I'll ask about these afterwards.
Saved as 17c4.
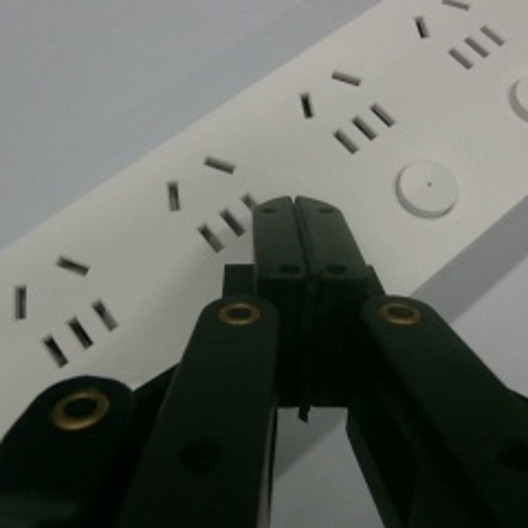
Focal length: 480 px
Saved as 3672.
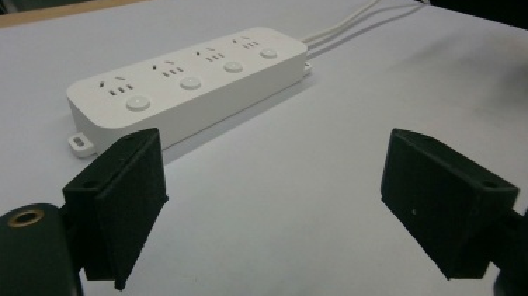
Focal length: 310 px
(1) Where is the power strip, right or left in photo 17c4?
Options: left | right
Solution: right
